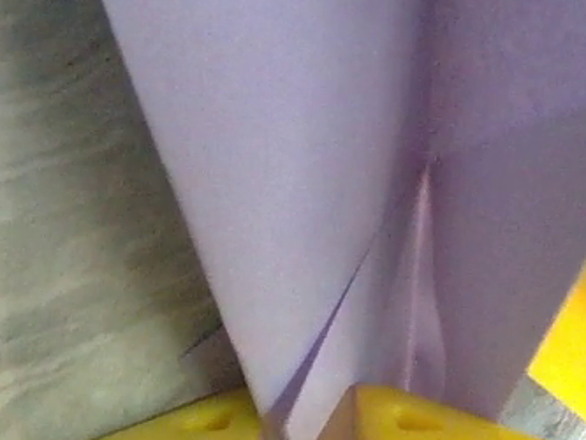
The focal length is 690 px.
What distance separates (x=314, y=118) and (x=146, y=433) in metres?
0.040

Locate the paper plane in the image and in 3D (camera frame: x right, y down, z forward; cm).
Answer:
(310,6), at (0.2, -2.4, 7.5)

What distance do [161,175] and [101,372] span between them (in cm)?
2.3

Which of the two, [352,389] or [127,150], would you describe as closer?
[127,150]

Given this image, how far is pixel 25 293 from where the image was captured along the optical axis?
2.69 inches

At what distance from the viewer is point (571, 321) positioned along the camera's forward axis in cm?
9.1

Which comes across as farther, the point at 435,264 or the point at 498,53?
the point at 435,264

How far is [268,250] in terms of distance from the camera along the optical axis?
0.080m

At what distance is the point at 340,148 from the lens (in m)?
0.083

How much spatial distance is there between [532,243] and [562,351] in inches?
0.86

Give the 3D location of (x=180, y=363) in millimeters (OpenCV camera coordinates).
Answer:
(-14, 17, 85)

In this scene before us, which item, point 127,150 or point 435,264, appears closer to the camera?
point 127,150

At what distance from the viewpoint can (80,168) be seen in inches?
2.67

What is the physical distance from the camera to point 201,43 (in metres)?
0.068

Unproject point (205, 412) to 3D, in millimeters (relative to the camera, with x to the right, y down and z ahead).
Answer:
(-10, 23, 84)

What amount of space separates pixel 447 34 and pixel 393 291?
0.035m

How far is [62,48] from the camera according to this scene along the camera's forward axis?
0.063m

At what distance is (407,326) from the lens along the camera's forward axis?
0.328 feet
